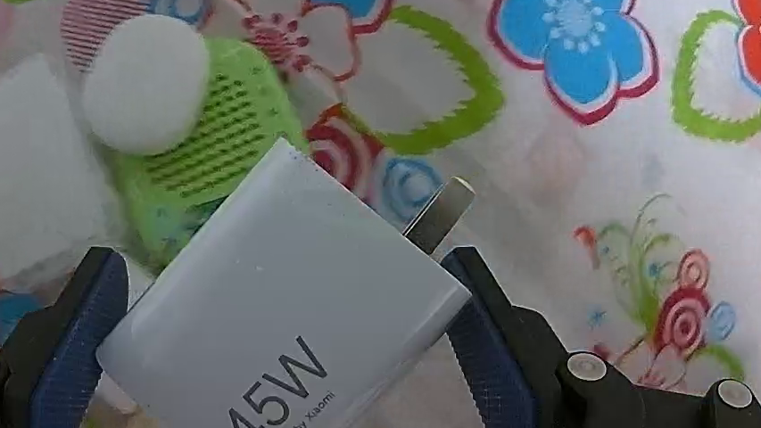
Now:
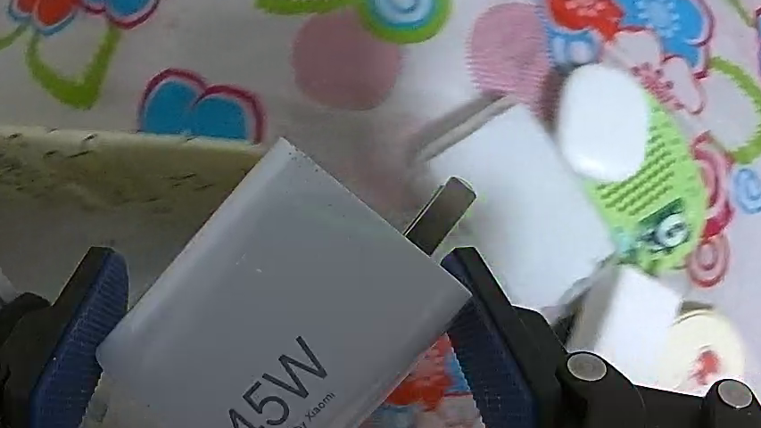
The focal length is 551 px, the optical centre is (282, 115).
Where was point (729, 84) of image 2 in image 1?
[417, 42]
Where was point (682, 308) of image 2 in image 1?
hidden
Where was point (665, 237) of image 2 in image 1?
hidden
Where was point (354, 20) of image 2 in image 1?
out of view
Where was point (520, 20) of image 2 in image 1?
out of view
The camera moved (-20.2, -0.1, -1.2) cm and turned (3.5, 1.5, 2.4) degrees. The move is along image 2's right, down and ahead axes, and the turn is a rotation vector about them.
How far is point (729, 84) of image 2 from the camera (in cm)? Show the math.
Match in image 1: (417, 42)
Lens distortion: too large to triangulate
Depth ≈ 23.2 cm
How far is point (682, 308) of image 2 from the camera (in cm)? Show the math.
Match in image 1: hidden, so can't triangulate
Depth ≈ 20.1 cm
